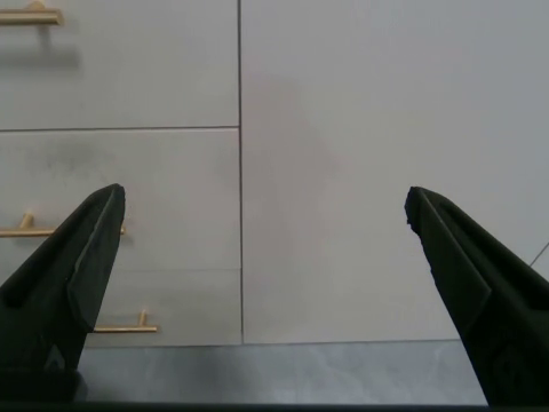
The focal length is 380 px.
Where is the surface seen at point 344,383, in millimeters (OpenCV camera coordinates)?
(127, 328, 695)

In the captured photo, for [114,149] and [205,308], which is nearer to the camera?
[114,149]

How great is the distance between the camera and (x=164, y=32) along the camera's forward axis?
280mm

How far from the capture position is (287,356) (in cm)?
72.1

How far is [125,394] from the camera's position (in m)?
0.658

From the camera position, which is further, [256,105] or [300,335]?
[300,335]

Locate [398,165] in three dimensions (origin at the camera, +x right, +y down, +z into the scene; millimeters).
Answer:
(124, -41, 390)

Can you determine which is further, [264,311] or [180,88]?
[264,311]

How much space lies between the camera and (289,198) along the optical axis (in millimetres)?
413

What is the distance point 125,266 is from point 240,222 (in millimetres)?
174

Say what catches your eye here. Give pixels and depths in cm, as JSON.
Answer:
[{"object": "drawer fronts", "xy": [49, 196], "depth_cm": 38.3}]

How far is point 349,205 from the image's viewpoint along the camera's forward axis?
42.7 centimetres

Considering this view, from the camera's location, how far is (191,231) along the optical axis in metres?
0.439

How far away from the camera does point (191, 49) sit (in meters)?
0.290

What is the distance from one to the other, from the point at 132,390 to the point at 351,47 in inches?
26.61

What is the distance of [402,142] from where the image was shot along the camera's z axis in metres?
0.369

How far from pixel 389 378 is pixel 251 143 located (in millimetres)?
567

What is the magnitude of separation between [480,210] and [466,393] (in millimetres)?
430
